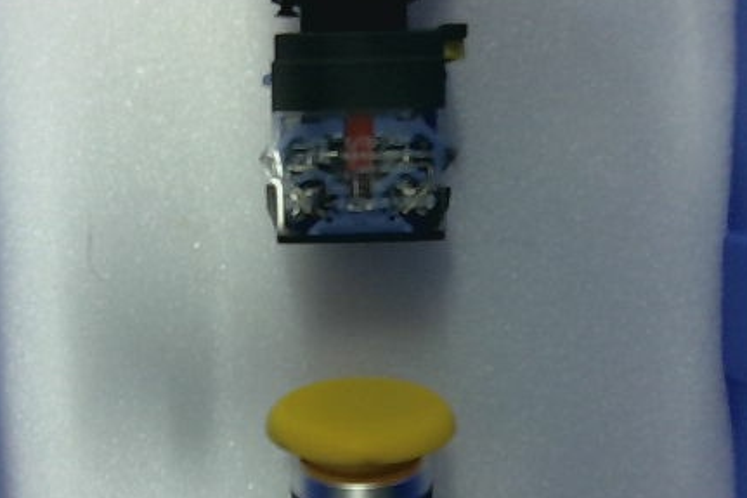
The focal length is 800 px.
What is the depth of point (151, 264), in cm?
18.2
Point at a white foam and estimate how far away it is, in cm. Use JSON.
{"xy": [156, 321], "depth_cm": 18.3}
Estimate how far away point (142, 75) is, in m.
0.177
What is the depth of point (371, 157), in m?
0.151
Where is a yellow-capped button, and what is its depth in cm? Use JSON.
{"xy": [349, 425], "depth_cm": 16.3}
